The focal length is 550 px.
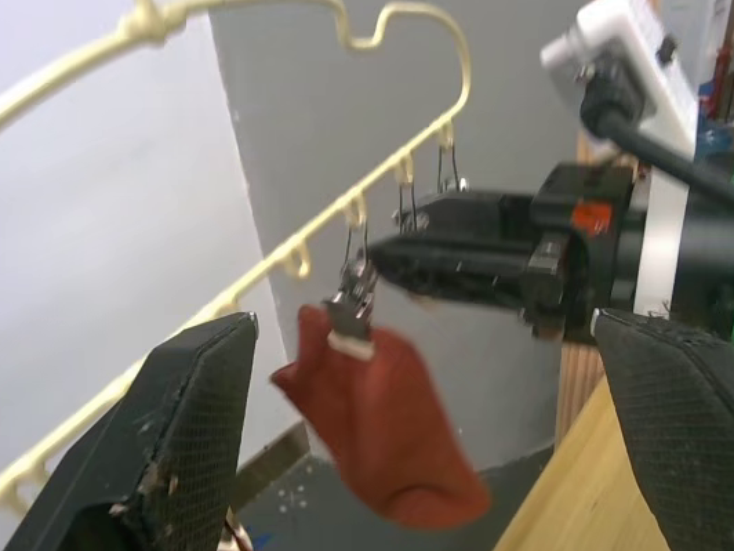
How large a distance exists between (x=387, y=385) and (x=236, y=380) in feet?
0.450

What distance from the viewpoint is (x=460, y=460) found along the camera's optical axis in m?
0.269

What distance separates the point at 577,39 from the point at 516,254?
6.5 cm

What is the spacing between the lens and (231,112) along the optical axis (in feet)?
3.032

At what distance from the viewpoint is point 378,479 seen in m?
0.265

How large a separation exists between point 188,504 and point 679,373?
69 mm

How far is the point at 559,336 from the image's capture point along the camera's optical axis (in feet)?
0.580

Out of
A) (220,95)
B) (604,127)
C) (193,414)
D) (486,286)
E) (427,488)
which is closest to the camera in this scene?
(193,414)

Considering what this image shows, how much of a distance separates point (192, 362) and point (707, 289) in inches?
5.70

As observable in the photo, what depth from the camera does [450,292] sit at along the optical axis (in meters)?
0.193

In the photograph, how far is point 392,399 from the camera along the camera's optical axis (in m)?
0.230

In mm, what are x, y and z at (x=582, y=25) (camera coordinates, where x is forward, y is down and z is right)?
(141, -66, 57)

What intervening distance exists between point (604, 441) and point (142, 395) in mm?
414

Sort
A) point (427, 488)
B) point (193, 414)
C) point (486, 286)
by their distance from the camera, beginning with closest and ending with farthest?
point (193, 414)
point (486, 286)
point (427, 488)

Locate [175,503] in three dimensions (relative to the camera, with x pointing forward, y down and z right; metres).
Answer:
(0.065, 0.027, -0.023)

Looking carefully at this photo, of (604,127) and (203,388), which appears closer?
(203,388)

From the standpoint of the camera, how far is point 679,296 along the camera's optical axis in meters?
0.155

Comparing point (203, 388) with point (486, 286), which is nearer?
point (203, 388)

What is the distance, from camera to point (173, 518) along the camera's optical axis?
0.211 feet

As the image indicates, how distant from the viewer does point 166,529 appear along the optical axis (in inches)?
2.47

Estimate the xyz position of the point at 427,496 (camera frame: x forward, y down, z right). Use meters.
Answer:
(0.275, 0.113, 0.031)
